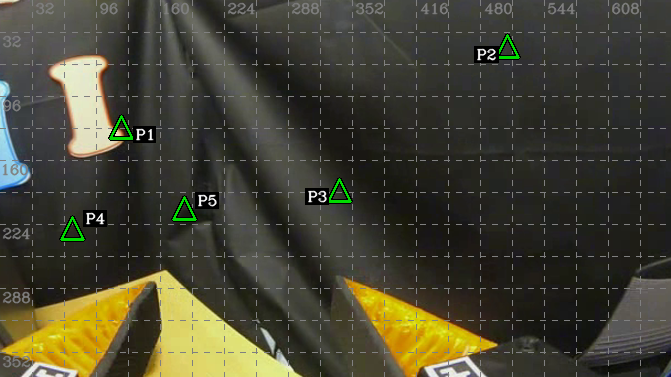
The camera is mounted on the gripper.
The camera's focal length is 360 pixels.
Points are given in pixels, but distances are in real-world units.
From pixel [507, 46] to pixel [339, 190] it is 46.9 cm.
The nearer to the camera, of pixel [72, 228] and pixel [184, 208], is pixel [72, 228].
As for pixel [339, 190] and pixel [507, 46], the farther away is pixel [339, 190].
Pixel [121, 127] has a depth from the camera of 81.8 cm.
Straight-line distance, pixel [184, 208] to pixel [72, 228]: 34.0 cm.
